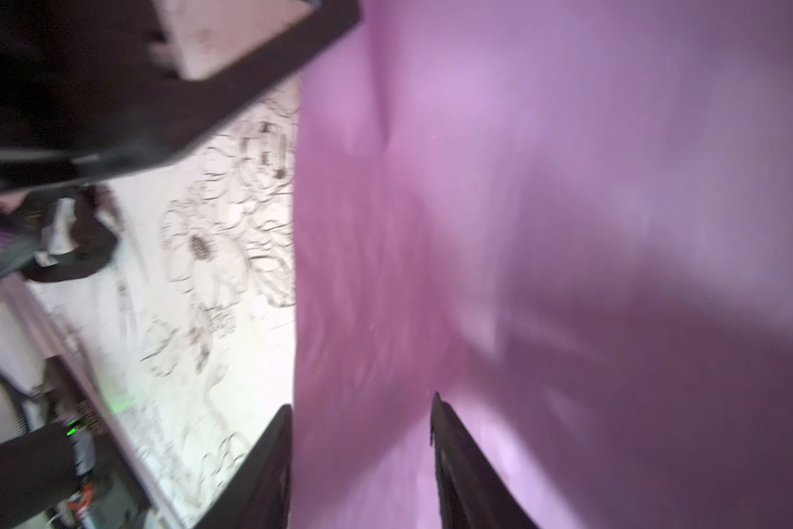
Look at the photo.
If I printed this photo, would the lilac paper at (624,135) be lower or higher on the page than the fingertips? Higher.
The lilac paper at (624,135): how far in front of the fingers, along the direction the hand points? ~0.042 m.
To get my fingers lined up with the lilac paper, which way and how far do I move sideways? Right by 0.086 m.
